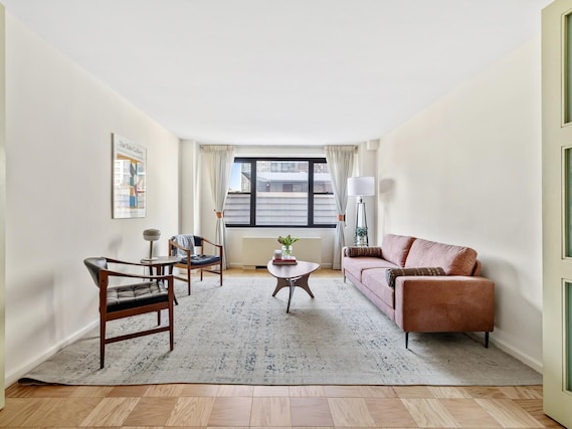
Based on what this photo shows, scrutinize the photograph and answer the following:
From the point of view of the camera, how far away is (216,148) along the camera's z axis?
247 inches

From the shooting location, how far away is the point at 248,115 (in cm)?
423

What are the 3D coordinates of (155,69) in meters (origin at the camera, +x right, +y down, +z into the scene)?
(-1.21, -1.34, 2.87)

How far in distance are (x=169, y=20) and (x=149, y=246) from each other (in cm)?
307

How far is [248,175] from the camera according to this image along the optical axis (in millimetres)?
6567

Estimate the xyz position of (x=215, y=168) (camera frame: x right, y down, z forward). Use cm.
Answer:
(-142, -93, 627)

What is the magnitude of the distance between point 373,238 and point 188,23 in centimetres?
495

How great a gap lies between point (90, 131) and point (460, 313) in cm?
380

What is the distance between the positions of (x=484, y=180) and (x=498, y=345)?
146 centimetres

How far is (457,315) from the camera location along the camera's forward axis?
2.66 metres

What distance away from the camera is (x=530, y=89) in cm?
245

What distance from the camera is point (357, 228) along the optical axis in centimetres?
587

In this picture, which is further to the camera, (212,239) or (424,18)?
(212,239)

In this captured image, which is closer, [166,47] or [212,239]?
[166,47]

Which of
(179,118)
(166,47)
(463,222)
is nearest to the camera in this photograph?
(166,47)

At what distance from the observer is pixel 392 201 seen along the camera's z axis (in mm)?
5262

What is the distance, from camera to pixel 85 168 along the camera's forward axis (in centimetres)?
298

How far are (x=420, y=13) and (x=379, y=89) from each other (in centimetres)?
131

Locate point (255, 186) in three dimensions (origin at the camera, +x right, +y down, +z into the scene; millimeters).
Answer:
(-635, -586, 6535)

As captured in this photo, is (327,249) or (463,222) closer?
(463,222)

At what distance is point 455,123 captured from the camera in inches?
134

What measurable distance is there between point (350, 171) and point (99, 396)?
5364mm

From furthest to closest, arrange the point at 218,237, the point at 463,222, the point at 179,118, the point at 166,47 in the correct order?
the point at 218,237
the point at 179,118
the point at 463,222
the point at 166,47
